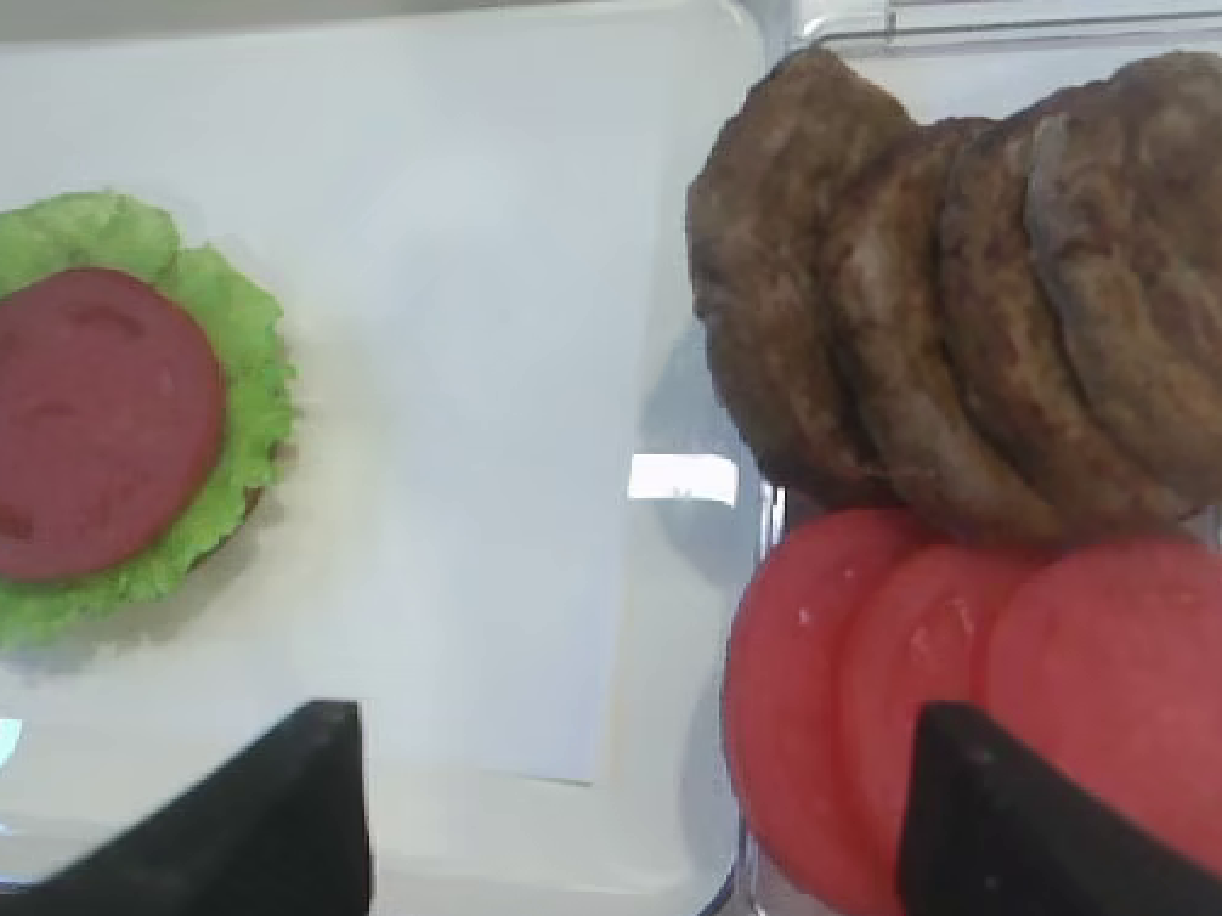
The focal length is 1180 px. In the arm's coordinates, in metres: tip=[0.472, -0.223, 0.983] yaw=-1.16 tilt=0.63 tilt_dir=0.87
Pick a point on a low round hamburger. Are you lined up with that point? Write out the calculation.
Low round hamburger: pixel (86, 426)
Spot straight below the gripper: (801, 781)
Offset right in the picture ≈ -0.179 m
Offset up in the picture ≈ 0.083 m
Picture right, in the arm's axes = (cos(yaw), sin(yaw)) = (cos(-1.16), sin(-1.16)) = (0.399, -0.917)
Picture up, in the arm's axes = (-sin(yaw), cos(yaw)) = (0.917, 0.399)
Move = offset right × picture right + offset up × picture up = -0.179 × (0.399, -0.917) + 0.083 × (0.917, 0.399) = (0.005, 0.197) m
Target = tip + move = (0.472, -0.223) + (0.005, 0.197) = (0.477, -0.026) m
Length of the move = √(0.005² + 0.197²) = 0.197 m
Lined up (within 0.02 m)? 0.197 ≥ 0.02, so no
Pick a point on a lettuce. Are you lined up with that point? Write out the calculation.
Lettuce: pixel (103, 229)
Spot straight below the gripper: (801, 781)
Offset right in the picture ≈ -0.183 m
Offset up in the picture ≈ 0.139 m
Picture right, in the arm's axes = (cos(yaw), sin(yaw)) = (cos(-1.16), sin(-1.16)) = (0.399, -0.917)
Picture up, in the arm's axes = (-sin(yaw), cos(yaw)) = (0.917, 0.399)
Move = offset right × picture right + offset up × picture up = -0.183 × (0.399, -0.917) + 0.139 × (0.917, 0.399) = (0.054, 0.223) m
Target = tip + move = (0.472, -0.223) + (0.054, 0.223) = (0.526, 0.000) m
Length of the move = √(0.054² + 0.223²) = 0.229 m
Lined up (within 0.02 m)? 0.229 ≥ 0.02, so no
